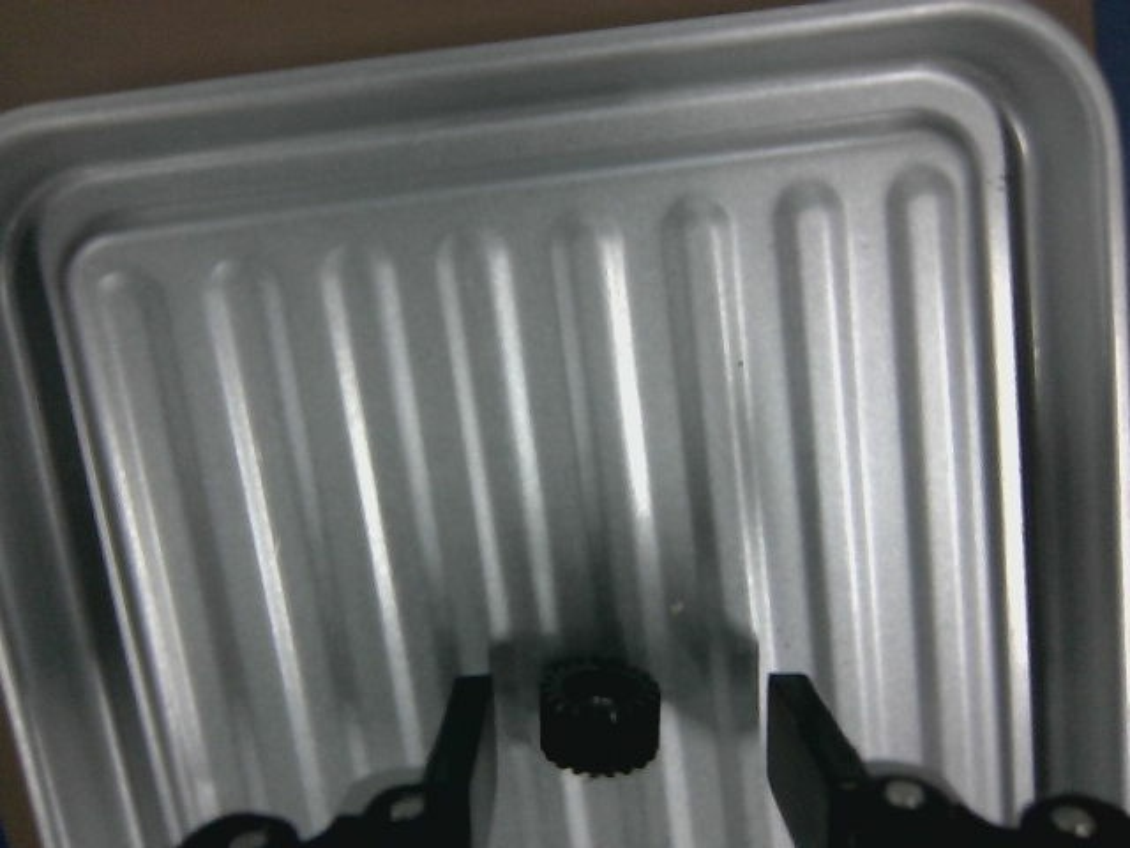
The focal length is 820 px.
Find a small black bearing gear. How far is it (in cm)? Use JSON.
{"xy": [597, 702], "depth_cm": 14.5}
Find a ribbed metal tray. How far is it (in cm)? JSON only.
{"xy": [689, 348], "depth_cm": 14.9}
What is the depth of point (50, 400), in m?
0.14
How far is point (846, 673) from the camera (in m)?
0.16
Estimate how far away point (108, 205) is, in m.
0.14
